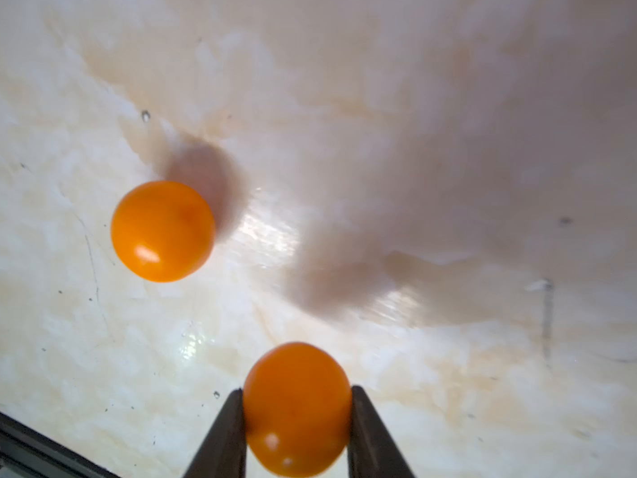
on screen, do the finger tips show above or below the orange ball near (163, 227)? below
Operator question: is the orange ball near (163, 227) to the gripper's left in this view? yes
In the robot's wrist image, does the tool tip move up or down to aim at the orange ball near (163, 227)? up
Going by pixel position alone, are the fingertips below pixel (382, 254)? yes
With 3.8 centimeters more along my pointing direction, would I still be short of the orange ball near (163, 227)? no
